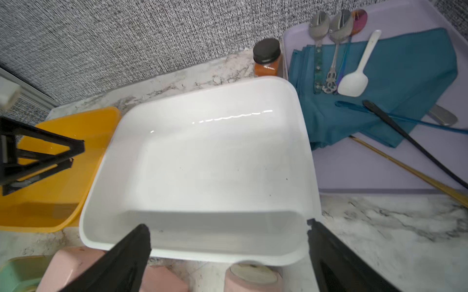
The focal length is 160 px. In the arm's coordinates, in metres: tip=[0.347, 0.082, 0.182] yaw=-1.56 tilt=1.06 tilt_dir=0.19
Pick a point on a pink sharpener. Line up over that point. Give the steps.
Pink sharpener: pixel (253, 278)
Going straight down, the gripper lands at: (264, 245)
Error right in the picture ≈ -0.004 m
Error up in the picture ≈ -0.028 m
Picture right, in the arm's axes = (cos(yaw), sin(yaw)) = (cos(-1.56), sin(-1.56)) = (0.011, -1.000)
Picture up, in the arm's axes = (-sin(yaw), cos(yaw)) = (1.000, 0.011)
Move = error right × picture right + error up × picture up = -0.004 × (0.011, -1.000) + (-0.028) × (1.000, 0.011) = (-0.028, 0.004) m
Goal = tip + move = (0.347, 0.082) + (-0.028, 0.004) = (0.319, 0.086) m
Length of the move = √((-0.028)² + 0.004²) = 0.028 m
Lined up before the move (within 0.02 m)? 0.028 ≥ 0.02, so no
